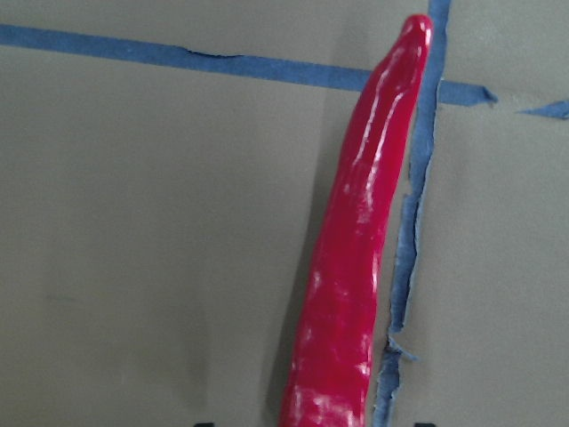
is the point at (140, 83) closer than 9.4cm to the camera
True or false?
=> false
Give me the depth of the point at (101, 386).
=> 17.8cm
Depth reading at the point at (191, 363)?
=> 17.6cm
